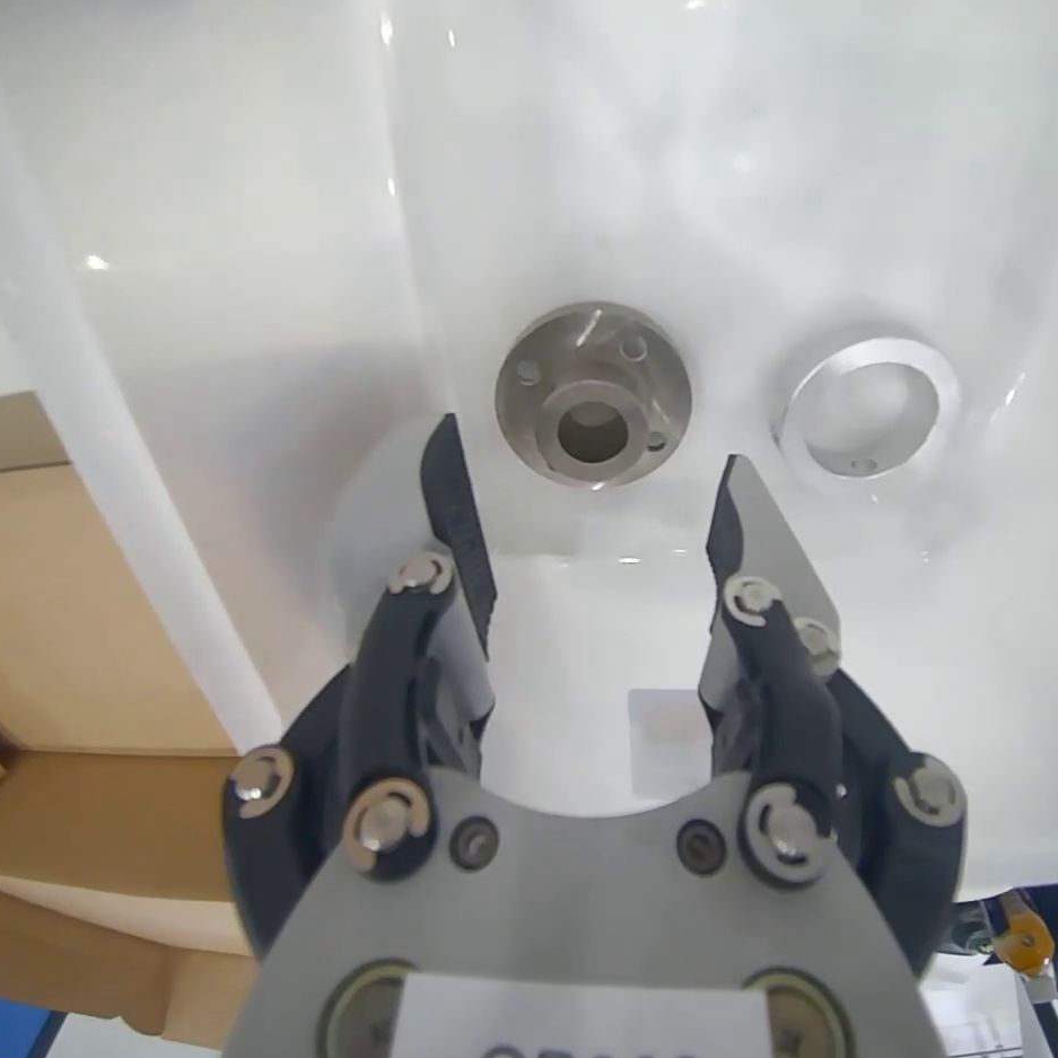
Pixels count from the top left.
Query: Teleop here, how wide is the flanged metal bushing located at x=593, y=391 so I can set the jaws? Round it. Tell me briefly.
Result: It's about 5 centimetres across.
